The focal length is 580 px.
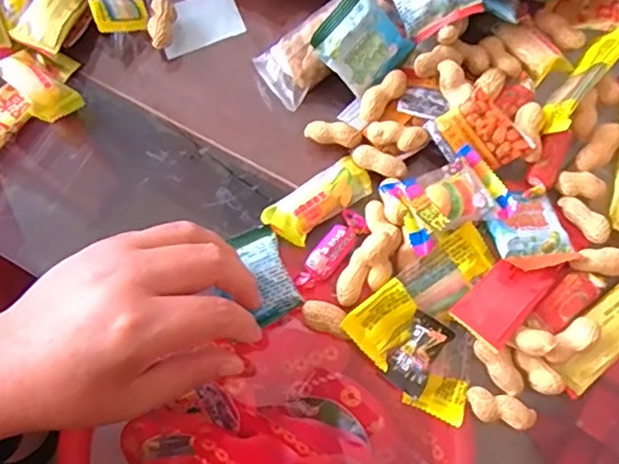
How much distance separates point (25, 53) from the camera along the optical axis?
15.43 inches

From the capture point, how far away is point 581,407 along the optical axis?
710 mm

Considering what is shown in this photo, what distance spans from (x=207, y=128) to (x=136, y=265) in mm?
139

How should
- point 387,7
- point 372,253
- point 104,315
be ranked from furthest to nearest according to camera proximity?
point 387,7
point 372,253
point 104,315

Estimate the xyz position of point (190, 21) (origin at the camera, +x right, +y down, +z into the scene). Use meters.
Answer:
(-0.085, -0.150, 0.411)

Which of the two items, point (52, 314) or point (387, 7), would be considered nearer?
point (52, 314)

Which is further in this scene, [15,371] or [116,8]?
[116,8]

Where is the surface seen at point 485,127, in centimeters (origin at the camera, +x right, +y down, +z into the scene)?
(10.5, -6.2, 34.3)

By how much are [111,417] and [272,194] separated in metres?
0.162

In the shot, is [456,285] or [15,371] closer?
[15,371]

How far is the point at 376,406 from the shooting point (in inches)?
21.46

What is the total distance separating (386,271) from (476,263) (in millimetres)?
53

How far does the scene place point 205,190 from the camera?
14.70 inches

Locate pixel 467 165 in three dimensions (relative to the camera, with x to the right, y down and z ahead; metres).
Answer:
(0.092, -0.039, 0.338)

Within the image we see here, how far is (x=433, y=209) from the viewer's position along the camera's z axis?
0.332 meters

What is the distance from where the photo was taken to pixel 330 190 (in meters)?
0.353

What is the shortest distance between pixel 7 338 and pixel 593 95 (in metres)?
0.367

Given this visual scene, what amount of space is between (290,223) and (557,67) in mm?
205

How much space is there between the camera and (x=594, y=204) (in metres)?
0.364

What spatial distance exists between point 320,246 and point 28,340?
16.5 centimetres

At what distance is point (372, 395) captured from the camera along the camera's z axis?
0.545m

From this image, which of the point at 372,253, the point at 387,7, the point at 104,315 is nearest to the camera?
the point at 104,315

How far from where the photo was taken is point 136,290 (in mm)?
274
